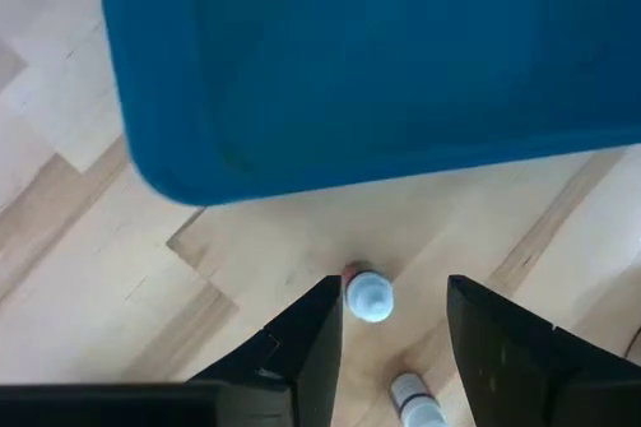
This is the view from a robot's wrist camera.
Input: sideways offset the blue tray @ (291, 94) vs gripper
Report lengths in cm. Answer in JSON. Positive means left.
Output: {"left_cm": 4.3}
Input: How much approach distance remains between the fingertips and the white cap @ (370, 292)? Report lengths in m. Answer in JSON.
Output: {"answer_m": 0.039}
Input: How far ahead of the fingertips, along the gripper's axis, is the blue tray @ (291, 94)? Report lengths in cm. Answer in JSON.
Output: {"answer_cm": 9.5}
